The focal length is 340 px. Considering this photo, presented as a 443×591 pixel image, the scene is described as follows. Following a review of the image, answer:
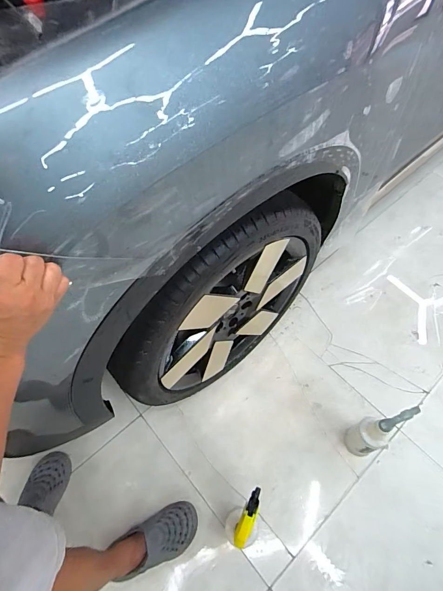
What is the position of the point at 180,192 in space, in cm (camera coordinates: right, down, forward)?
(-5.5, -13.8, 45.9)

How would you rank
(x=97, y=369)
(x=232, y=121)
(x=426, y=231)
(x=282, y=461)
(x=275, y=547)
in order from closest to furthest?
(x=232, y=121) → (x=97, y=369) → (x=275, y=547) → (x=282, y=461) → (x=426, y=231)

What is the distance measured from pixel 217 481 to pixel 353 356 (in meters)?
0.63

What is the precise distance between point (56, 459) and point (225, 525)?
526mm

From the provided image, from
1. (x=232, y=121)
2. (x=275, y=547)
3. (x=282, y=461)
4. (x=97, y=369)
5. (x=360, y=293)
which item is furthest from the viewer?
(x=360, y=293)

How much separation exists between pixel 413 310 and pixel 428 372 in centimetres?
24.0

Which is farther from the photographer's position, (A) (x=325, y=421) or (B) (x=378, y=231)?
(B) (x=378, y=231)

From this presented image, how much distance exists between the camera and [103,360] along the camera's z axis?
57.7 cm

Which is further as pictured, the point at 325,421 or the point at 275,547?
the point at 325,421

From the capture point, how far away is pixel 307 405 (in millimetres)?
1159

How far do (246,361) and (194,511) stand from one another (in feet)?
1.57

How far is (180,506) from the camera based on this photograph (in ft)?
3.13

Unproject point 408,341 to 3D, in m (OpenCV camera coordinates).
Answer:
(0.688, 0.171, 1.259)

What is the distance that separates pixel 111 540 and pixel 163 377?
1.525 feet

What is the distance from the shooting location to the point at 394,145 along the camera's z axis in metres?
0.90

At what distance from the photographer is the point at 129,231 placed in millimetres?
444

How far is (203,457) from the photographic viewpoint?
3.543 ft

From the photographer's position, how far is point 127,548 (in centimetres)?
82.0

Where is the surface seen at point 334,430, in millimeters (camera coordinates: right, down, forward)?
(370, 443, 1121)

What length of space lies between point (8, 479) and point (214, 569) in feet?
2.04

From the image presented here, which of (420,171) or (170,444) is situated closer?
(170,444)

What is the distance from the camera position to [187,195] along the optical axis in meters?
0.47

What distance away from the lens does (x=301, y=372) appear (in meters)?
1.21
